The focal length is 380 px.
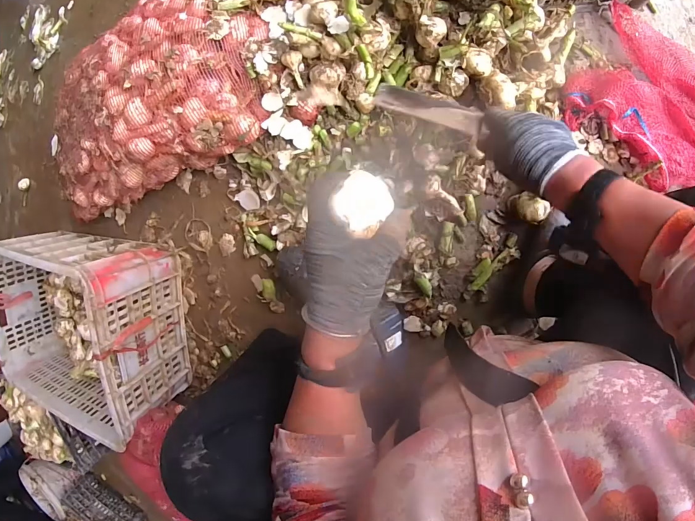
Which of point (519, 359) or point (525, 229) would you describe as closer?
point (519, 359)

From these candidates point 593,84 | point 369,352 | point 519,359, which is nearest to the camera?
point 519,359

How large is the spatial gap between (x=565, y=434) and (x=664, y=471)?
0.070m

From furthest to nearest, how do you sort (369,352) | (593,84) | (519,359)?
(593,84) > (369,352) > (519,359)

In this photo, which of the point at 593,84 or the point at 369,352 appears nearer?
the point at 369,352

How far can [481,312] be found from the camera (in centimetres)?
67.7

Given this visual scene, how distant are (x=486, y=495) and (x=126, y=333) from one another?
623 millimetres

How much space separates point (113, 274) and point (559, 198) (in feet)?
2.227

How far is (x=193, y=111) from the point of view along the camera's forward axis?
558 millimetres

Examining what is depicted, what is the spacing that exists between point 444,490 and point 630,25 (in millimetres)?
778

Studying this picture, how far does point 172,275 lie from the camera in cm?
75.5

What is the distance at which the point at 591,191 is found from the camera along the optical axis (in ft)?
0.952

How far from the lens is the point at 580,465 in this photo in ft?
0.529

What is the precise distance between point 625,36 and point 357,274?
2.244 feet

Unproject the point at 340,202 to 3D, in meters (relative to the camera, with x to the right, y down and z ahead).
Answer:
(-0.006, -0.045, 0.296)

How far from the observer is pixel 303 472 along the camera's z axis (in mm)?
303

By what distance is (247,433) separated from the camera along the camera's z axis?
0.371m

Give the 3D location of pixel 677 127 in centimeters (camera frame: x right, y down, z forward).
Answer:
(62.9, -25.6, 49.8)

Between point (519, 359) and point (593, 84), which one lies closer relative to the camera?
point (519, 359)

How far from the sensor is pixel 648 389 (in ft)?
0.586

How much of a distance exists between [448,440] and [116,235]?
0.854 m

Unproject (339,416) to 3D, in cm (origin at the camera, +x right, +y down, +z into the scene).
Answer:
(-1.1, 13.8, 32.0)

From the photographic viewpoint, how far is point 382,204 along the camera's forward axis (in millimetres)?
306
